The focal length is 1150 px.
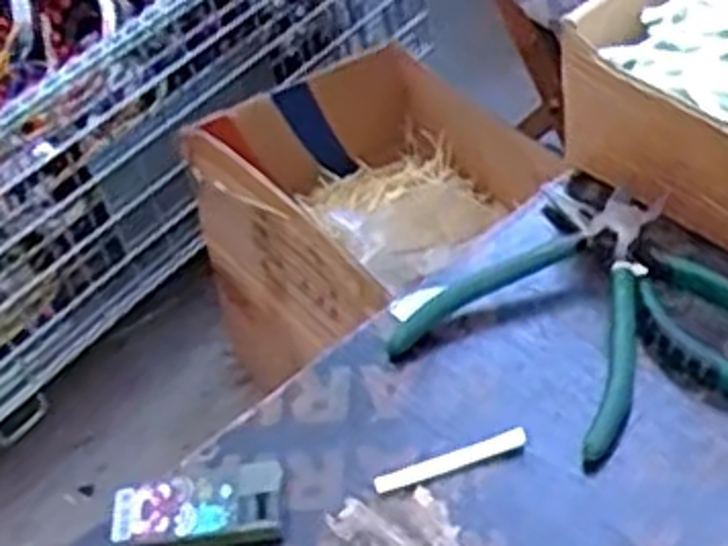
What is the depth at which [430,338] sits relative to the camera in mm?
547

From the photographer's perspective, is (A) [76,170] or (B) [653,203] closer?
(B) [653,203]

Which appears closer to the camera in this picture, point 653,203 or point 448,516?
point 448,516

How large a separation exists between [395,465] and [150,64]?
30.84 inches

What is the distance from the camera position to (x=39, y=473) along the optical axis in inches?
49.62

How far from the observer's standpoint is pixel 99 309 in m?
1.241

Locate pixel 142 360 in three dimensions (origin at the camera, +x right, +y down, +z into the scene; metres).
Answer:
(-0.237, 0.098, 1.326)

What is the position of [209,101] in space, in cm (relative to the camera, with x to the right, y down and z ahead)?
(-15.4, -17.7, 124.5)

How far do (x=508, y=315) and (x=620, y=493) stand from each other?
0.114 m

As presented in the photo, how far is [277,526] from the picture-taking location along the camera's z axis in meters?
0.481

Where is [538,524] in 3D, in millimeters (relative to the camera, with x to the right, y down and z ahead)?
(73, 104, 471)

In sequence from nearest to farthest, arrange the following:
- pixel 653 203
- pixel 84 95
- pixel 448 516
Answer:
pixel 448 516 → pixel 653 203 → pixel 84 95

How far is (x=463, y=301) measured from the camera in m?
0.552

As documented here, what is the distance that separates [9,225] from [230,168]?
20.5 cm

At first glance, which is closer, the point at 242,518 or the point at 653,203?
the point at 242,518

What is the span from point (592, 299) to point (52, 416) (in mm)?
845

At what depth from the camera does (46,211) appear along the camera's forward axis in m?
1.159

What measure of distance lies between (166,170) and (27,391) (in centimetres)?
25.4

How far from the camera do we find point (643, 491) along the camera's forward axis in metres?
0.477

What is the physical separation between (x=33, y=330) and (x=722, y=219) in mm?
813

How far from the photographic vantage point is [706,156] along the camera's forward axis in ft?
1.743

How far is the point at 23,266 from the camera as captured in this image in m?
1.162

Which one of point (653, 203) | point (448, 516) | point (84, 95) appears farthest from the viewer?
point (84, 95)
